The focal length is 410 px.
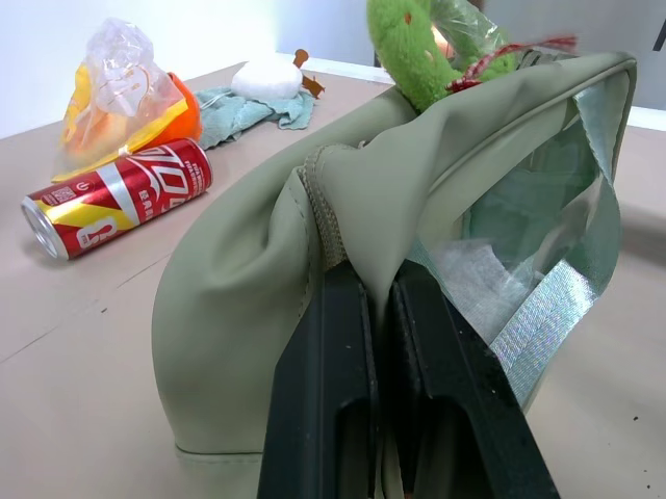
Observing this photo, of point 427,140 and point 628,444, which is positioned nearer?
point 427,140

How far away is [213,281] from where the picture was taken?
0.304 feet

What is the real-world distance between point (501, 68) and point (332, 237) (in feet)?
0.332

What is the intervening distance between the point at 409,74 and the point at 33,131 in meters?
0.608

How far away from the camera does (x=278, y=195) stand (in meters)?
0.106

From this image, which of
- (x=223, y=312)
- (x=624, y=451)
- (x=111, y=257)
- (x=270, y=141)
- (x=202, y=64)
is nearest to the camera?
(x=223, y=312)

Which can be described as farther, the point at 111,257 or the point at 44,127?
the point at 44,127

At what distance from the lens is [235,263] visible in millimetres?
97

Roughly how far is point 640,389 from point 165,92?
1.272 feet

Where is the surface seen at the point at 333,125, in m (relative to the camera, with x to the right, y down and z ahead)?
(0.000, -0.041, 0.133)

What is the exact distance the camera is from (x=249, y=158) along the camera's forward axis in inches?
17.86

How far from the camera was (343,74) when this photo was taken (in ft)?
2.430

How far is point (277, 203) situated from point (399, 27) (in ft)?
0.281

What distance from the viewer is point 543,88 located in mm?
143

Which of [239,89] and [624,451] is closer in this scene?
[624,451]

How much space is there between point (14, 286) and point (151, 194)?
0.120 metres

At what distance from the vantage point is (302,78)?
570 millimetres

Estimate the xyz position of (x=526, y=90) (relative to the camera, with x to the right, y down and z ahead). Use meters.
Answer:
(0.064, -0.054, 0.136)

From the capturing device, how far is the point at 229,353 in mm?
98

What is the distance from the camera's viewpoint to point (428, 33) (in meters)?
0.145

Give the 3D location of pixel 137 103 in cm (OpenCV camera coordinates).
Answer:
(-16.2, -12.2, 33.6)

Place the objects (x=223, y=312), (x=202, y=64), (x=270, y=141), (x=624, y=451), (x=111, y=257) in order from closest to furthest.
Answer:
(x=223, y=312), (x=624, y=451), (x=111, y=257), (x=270, y=141), (x=202, y=64)

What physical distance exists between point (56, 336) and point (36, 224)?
0.311 feet
